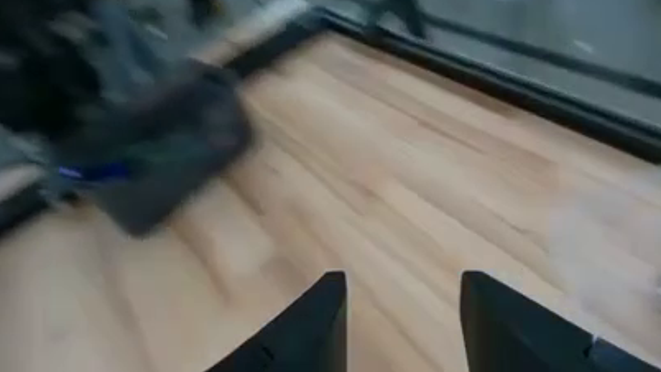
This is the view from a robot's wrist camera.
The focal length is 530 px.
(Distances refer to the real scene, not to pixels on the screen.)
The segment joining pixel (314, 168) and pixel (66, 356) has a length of 280 millimeters.
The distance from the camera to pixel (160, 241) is 548 millimeters.
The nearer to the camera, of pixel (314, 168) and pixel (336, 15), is pixel (314, 168).
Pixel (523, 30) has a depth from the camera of 2241 millimeters.
